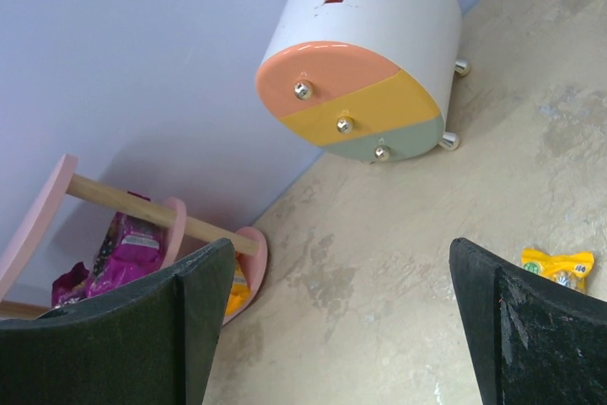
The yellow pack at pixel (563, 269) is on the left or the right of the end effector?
right
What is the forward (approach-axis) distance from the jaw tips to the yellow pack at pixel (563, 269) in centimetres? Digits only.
8.8
